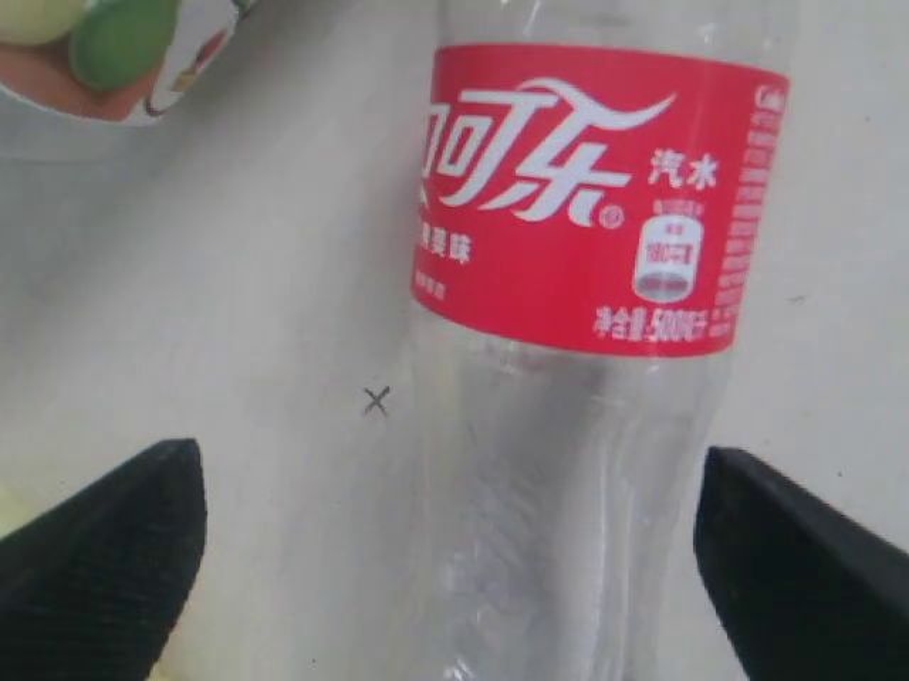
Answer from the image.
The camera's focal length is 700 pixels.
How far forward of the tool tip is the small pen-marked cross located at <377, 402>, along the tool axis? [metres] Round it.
0.06 metres

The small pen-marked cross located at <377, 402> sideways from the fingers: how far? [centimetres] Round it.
left by 2 centimetres

